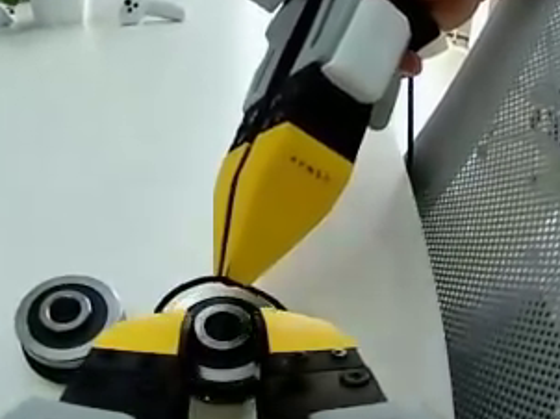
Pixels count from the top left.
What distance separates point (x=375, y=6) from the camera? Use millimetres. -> Around 123 mm.
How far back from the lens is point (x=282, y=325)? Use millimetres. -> It's about 114 mm away.
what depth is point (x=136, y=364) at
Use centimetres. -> Point (x=136, y=364) sits about 8.0 cm away.
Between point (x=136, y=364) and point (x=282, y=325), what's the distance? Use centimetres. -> I'd say 4.7 cm.
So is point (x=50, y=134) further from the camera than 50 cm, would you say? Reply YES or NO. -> NO.
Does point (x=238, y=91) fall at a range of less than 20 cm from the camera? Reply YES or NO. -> NO.
